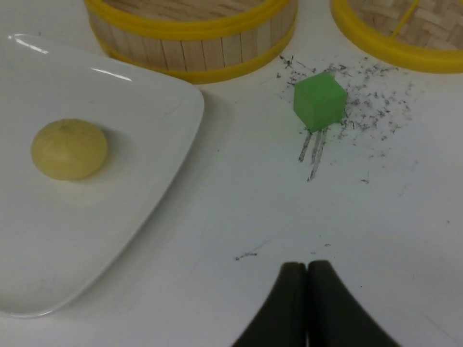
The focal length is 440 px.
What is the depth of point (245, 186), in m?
0.367
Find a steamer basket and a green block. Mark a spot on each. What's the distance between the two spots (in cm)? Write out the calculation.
Steamer basket: pixel (191, 48), depth ≈ 39.9 cm
Green block: pixel (319, 99), depth ≈ 37.9 cm
Difference in the image plane ≈ 12.5 cm
Depth difference = 39.9 − 37.9 = 2.0 cm
Total distance = √(difference in the image plane² + depth difference²) = √(12.5² + 2.0²) = 12.7 cm
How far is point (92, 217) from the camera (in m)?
0.335
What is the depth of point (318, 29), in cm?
49.1
